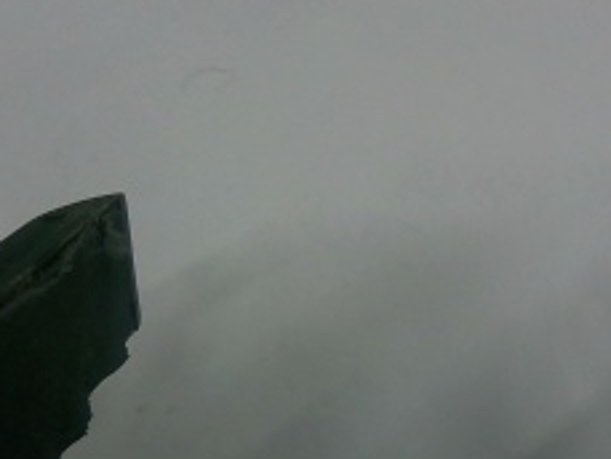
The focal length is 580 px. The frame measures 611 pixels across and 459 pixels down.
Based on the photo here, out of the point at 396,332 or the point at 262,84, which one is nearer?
the point at 396,332

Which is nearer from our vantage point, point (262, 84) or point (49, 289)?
point (49, 289)

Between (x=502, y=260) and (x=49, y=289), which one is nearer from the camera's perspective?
(x=49, y=289)

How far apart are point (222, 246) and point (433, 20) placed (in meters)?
0.11

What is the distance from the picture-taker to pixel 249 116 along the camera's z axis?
0.18 m

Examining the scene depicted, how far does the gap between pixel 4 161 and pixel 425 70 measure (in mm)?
132

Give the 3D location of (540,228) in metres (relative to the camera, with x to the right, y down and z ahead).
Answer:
(0.062, 0.000, 0.148)

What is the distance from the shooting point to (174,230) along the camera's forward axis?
0.16m

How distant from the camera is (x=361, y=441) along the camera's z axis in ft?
0.41

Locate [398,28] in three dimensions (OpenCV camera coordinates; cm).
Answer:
(3.3, -7.0, 19.7)

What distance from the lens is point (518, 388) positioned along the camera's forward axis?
0.13 metres

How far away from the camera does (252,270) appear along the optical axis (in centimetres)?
15.0

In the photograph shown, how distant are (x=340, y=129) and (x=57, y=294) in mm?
115

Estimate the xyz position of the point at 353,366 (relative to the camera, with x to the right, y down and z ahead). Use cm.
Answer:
(1.1, 3.1, 13.3)

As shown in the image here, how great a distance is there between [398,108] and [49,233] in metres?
0.12

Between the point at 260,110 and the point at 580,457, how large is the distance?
128mm

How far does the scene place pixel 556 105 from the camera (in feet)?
0.56

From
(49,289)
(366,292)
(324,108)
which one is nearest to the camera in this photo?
(49,289)

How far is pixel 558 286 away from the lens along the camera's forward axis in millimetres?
138

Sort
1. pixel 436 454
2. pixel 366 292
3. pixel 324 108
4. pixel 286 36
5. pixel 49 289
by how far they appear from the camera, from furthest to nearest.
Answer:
1. pixel 286 36
2. pixel 324 108
3. pixel 366 292
4. pixel 436 454
5. pixel 49 289

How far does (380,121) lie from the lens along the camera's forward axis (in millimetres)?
174

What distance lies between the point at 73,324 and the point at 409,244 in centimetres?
9.2

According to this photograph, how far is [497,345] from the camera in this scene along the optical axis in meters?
0.13
